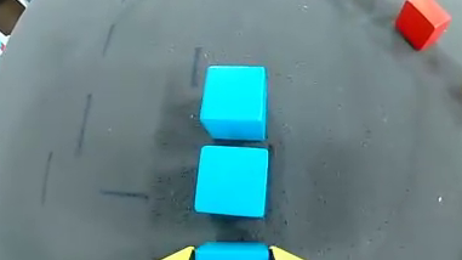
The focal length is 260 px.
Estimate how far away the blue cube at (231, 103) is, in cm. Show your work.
Actual size ≈ 3.0 cm
Edges: (203, 103), (266, 103)
Apparent size = 266 - 203 = 63 px
Distance from the camera = focal length · actual size / apparent size = 260 · 3.0 / 63 = 12.4 cm
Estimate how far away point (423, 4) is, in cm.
12.1
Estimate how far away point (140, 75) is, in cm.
16.8
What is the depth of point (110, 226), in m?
0.142
